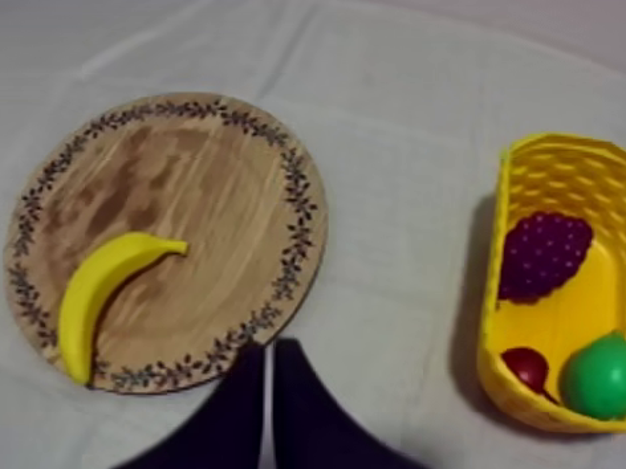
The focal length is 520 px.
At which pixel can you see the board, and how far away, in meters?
(187,187), 0.465 meters

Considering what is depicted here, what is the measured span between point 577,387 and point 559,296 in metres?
0.091

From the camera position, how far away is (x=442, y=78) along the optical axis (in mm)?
533

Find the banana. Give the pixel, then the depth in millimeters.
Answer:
[100, 300], 389 millimeters

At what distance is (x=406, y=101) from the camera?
20.32 inches

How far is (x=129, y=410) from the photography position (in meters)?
0.372

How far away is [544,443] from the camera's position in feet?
1.161

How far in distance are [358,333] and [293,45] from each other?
33.8cm

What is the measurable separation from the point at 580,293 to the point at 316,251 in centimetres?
23.7

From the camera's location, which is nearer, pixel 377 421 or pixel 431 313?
pixel 377 421

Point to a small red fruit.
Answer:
(525, 368)

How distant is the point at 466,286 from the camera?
41.9 centimetres

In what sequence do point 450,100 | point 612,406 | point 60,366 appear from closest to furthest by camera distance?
point 612,406, point 60,366, point 450,100

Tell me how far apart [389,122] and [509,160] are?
166 millimetres

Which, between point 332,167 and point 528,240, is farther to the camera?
point 332,167

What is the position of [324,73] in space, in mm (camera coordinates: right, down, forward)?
(13, -173, 537)

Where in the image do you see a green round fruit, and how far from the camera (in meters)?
[604, 375], 0.328 meters

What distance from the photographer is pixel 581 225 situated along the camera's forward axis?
39.8 centimetres

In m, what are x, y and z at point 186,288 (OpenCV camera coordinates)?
(-0.105, 0.045, 0.417)

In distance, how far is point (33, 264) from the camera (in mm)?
426

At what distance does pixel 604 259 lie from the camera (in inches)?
16.63
